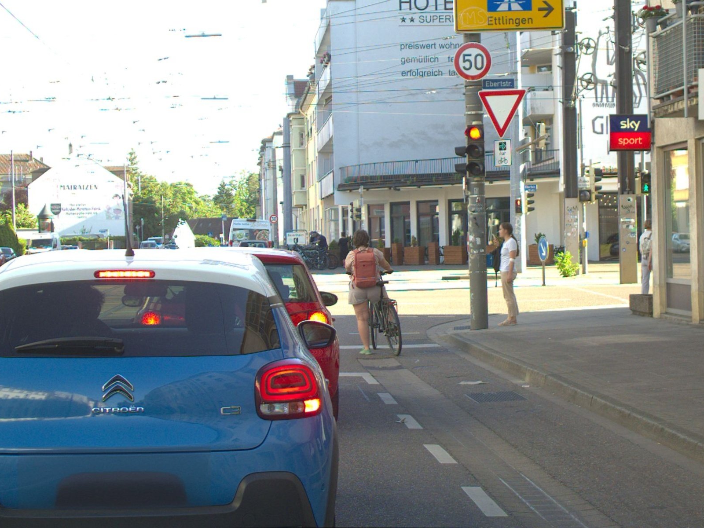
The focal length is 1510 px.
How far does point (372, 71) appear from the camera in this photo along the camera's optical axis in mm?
73869

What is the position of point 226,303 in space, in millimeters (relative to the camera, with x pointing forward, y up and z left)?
(5880, -152, 491)

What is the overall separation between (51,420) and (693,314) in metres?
17.8

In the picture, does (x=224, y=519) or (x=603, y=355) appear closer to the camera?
(x=224, y=519)

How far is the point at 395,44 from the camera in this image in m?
73.8

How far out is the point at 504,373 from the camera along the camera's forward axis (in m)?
17.1

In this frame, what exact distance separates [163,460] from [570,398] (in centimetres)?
928

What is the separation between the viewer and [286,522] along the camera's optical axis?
5683 millimetres

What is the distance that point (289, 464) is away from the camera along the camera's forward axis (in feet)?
18.6

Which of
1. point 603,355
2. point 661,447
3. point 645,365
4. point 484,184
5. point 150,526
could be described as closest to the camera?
point 150,526

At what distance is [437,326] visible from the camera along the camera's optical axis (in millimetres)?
25785

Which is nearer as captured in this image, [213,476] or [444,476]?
[213,476]

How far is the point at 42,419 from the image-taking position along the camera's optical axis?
5.56m

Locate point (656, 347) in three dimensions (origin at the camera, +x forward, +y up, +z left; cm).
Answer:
(1783, -98, -360)

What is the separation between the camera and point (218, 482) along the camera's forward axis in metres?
5.55

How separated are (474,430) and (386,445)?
1.27 metres

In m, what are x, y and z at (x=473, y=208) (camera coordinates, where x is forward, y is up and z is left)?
(70.16, 2.57, -5.63)

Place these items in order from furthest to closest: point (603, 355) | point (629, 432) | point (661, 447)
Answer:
point (603, 355), point (629, 432), point (661, 447)

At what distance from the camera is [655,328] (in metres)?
21.2

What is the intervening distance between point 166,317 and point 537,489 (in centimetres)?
425

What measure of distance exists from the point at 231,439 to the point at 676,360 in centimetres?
1119

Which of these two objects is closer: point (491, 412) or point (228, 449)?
point (228, 449)

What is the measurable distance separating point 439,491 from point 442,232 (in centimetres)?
7008
